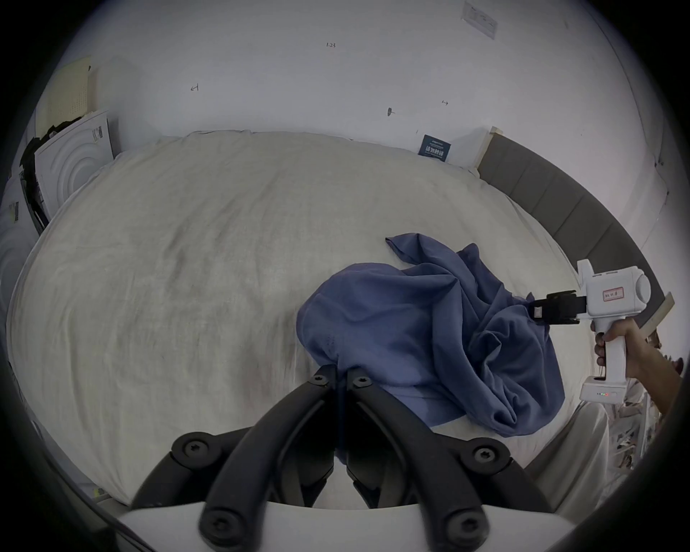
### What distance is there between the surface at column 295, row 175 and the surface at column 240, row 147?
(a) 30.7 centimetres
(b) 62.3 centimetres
(a) 30.7 centimetres

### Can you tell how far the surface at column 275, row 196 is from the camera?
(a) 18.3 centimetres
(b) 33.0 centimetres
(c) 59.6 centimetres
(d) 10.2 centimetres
(b) 33.0 centimetres

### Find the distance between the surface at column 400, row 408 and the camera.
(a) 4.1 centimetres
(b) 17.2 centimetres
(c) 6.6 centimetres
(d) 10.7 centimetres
(c) 6.6 centimetres

